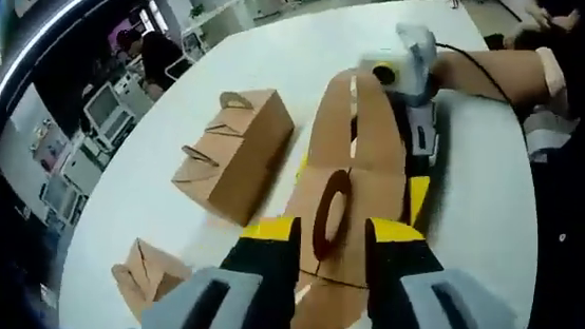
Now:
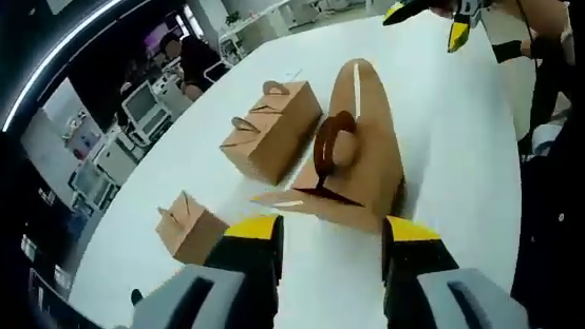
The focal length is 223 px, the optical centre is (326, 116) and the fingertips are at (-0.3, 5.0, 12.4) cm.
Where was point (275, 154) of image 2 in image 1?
[240, 188]
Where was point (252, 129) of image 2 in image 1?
[209, 161]
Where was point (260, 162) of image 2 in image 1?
[223, 203]
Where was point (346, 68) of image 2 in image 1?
[336, 87]
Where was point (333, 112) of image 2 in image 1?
[320, 159]
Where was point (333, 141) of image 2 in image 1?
[326, 212]
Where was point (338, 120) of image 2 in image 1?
[331, 184]
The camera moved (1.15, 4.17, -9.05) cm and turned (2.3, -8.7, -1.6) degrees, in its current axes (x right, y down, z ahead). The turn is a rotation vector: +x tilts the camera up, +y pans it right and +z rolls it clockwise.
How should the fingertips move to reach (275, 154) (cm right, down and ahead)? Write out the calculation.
Match in image 1: (240, 188)
Lens distortion: too large to triangulate
Depth by eye ≈ 35.8 cm
Right of the camera ≈ -8.5 cm
Down from the camera ≈ 6.2 cm
Offset = (right, down, depth) − fingertips = (-8.5, 6.2, 35.8) − (-0.3, 5.0, 12.4) = (-8.2, 1.2, 23.4) cm
Between the fingers? no
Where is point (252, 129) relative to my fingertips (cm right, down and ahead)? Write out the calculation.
Match in image 1: (209, 161)
Lens distortion: too large to triangulate
Depth by eye ≈ 35.5 cm
Right of the camera ≈ -12.2 cm
Down from the camera ≈ 2.0 cm
Offset = (right, down, depth) − fingertips = (-12.2, 2.0, 35.5) − (-0.3, 5.0, 12.4) = (-11.9, -3.0, 23.1) cm
Between the fingers? no
